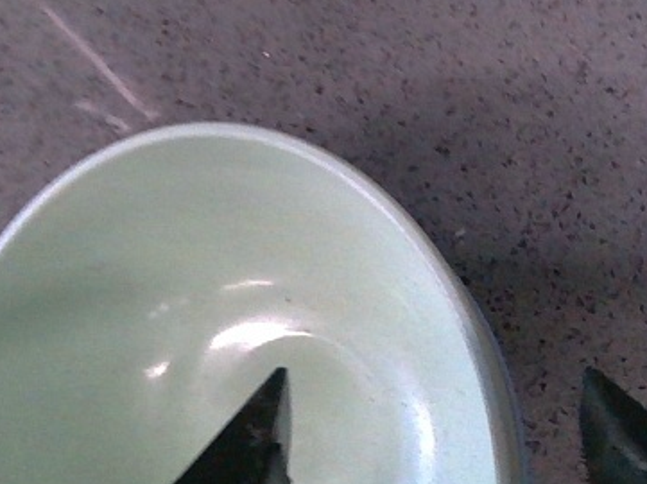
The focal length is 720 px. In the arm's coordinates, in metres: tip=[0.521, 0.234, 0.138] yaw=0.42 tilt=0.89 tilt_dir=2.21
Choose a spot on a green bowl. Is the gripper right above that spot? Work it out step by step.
Green bowl: pixel (205, 255)
Spot straight below the gripper: (484, 432)
Gap right in the image ≈ -0.067 m
Gap up in the image ≈ 0.042 m
Image right, in the arm's axes = (cos(yaw), sin(yaw)) = (cos(0.42), sin(0.42)) = (0.913, 0.408)
Image up, in the arm's axes = (-sin(yaw), cos(yaw)) = (-0.408, 0.913)
Move = gap right × image right + gap up × image up = -0.067 × (0.913, 0.408) + 0.042 × (-0.408, 0.913) = (-0.078, 0.011) m
New position = tip + move = (0.521, 0.234) + (-0.078, 0.011) = (0.443, 0.245) m
Distance to move = √((-0.078)² + 0.011²) = 0.079 m
Lined up (within 0.02 m)? 0.079 ≥ 0.02, so no
